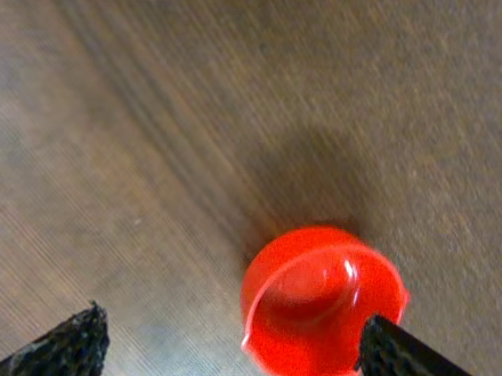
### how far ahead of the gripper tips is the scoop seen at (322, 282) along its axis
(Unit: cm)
I'd say 5.3 cm.

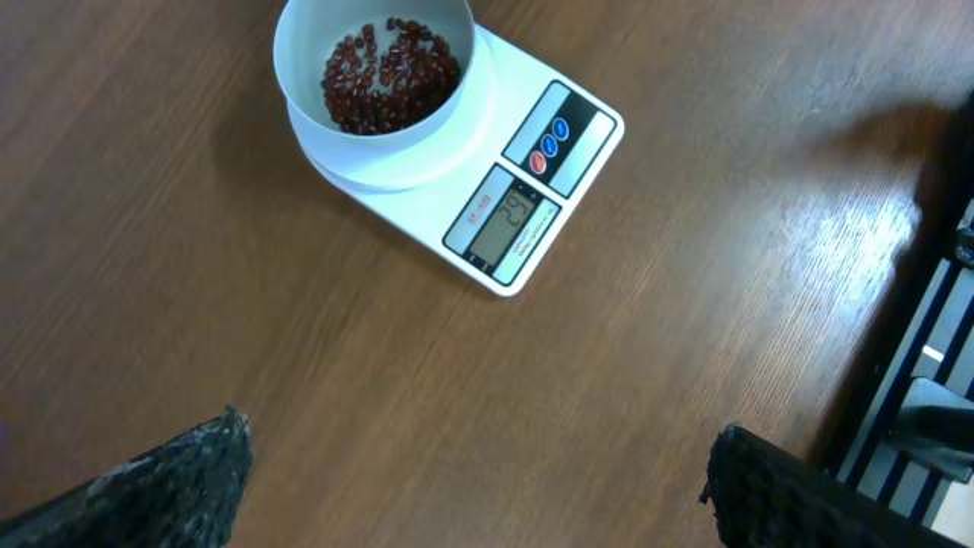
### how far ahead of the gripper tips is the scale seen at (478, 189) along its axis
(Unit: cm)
I'd say 25.6 cm.

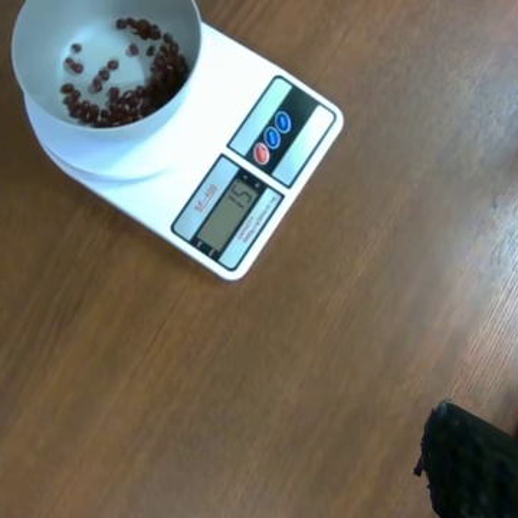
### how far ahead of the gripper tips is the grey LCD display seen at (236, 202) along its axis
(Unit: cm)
I'd say 24.9 cm.

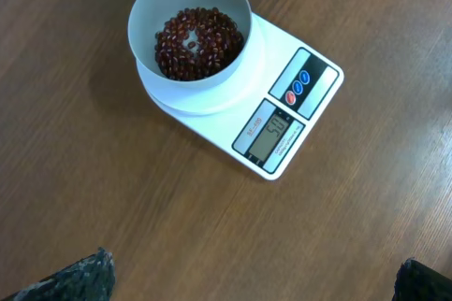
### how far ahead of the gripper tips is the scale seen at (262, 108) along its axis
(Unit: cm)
I'd say 26.1 cm.

